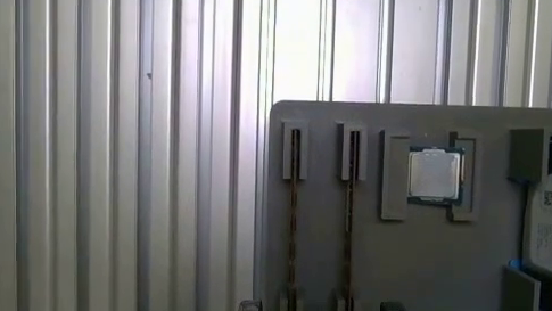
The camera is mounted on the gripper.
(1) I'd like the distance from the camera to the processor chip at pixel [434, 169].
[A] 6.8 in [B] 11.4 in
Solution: B
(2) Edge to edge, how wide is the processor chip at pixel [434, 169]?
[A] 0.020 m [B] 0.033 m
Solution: B
